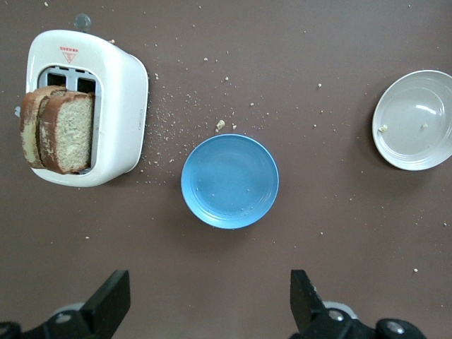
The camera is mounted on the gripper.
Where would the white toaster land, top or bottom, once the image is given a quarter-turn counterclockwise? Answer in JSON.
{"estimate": "bottom"}
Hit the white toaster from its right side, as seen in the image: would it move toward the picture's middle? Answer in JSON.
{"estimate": "no"}
